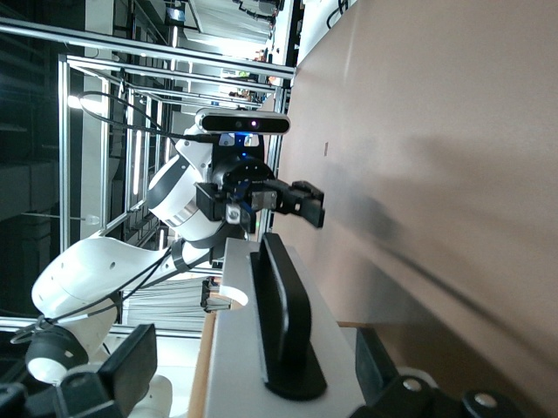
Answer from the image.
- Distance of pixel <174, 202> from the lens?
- 47.0 centimeters
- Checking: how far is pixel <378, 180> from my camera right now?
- 43.8 centimeters
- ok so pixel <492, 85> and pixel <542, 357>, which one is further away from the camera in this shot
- pixel <492, 85>
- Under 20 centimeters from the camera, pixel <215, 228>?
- no
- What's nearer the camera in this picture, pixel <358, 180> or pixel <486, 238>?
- pixel <486, 238>
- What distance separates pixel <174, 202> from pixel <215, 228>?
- 7.0 centimeters
